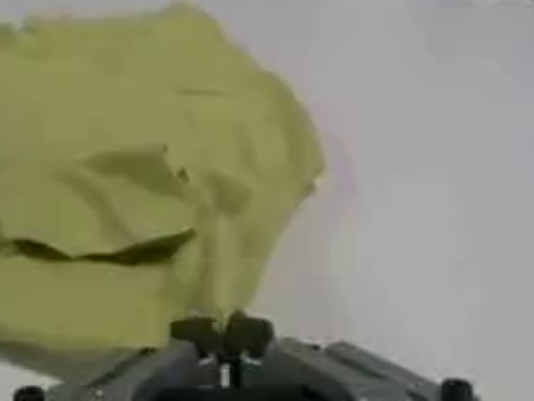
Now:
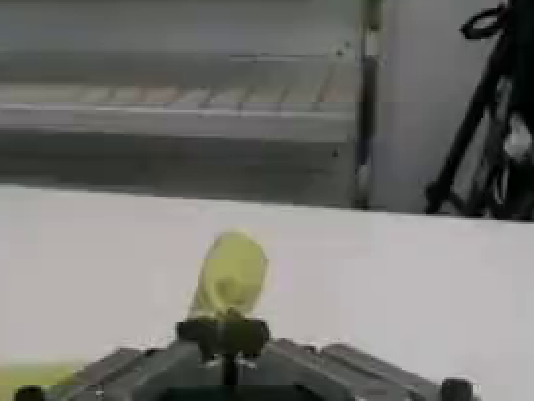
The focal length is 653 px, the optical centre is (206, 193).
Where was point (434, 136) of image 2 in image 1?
out of view
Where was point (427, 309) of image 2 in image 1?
[336, 16]
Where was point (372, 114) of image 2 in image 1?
out of view
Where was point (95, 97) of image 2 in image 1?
out of view
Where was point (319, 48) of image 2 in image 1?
out of view
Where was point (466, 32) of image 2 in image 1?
out of view
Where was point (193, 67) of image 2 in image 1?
out of view
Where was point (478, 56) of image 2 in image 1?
out of view
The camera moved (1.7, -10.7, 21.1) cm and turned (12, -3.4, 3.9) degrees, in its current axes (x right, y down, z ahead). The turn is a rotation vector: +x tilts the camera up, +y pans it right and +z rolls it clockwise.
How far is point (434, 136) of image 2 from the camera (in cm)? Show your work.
In image 1: out of view, so can't triangulate
Depth by eye: about 130.0 cm
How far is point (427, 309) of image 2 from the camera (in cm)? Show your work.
In image 1: (336, 16)
Lens distortion: small
Without the rotation = (336, 16) rotated by (-12, 3.4, -3.9) degrees = (364, 146)
Parallax in y = 146 - 309 = -163 px
Pixels from centre = 146 - 193 = -47 px
Depth = (focal length * move down - pixels from centre * move ahead) / parallax = (653 * (-10.7) - (-47) * 21.1) / (-163) = (-6987.1 - (-991.7)) / (-163) = -5995.4 / (-163) = 36.8 cm
